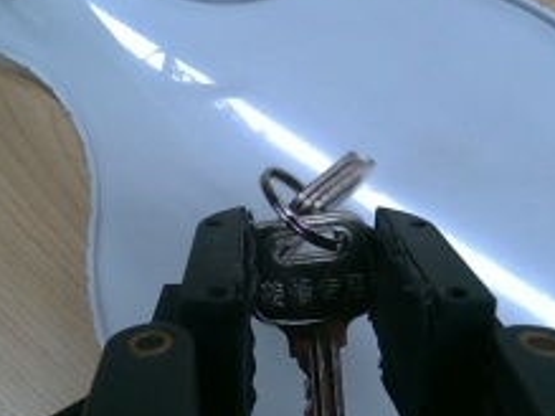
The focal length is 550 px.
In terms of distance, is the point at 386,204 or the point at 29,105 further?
the point at 29,105

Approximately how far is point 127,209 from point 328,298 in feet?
0.258

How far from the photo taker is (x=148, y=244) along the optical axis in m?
0.161

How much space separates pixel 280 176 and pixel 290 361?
5.3cm

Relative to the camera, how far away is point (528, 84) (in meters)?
0.160

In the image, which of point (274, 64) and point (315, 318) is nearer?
point (315, 318)

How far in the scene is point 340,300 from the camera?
0.353 ft

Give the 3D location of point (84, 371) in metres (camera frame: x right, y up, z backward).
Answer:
(-0.061, -0.052, -0.171)

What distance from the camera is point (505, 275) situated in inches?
6.13

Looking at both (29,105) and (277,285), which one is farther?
(29,105)

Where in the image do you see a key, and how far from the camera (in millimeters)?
[315,300], 107 millimeters

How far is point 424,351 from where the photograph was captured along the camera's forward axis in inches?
3.02

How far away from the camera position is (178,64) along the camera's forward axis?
0.168 m

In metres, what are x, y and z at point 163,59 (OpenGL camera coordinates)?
(-0.035, 0.045, -0.169)

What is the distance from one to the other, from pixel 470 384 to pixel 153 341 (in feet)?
0.145

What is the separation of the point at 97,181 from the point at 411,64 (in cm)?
9.9

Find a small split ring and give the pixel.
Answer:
(269, 194)

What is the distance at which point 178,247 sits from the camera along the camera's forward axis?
161 millimetres

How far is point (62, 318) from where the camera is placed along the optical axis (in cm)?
17.3
